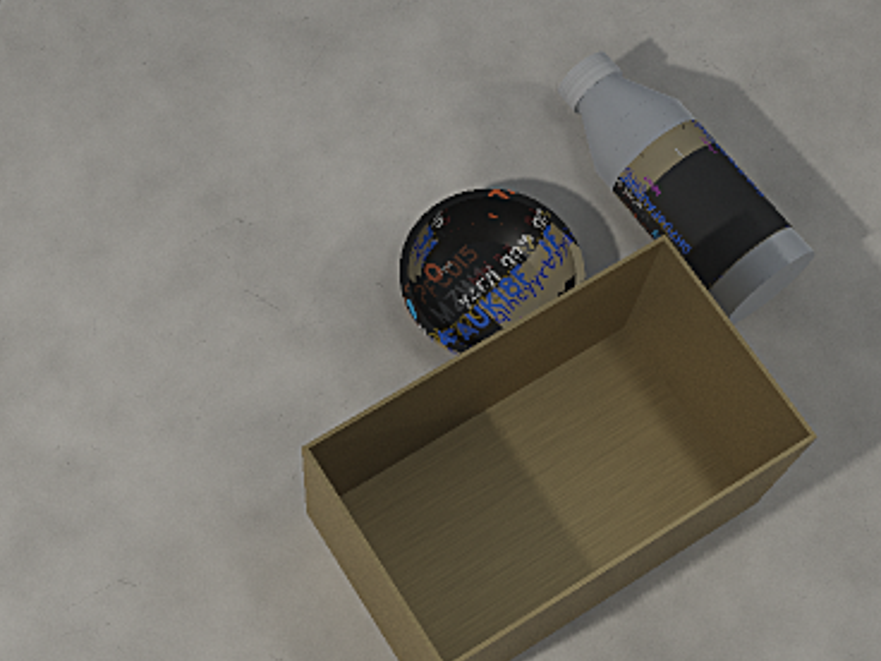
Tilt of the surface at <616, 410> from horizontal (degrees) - 0°
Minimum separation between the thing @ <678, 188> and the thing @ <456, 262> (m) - 0.031 metres
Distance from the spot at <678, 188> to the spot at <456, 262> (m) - 0.112 metres
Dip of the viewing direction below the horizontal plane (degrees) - 68°
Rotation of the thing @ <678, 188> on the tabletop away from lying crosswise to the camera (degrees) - 53°
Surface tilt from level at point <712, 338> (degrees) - 90°
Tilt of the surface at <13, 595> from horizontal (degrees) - 0°
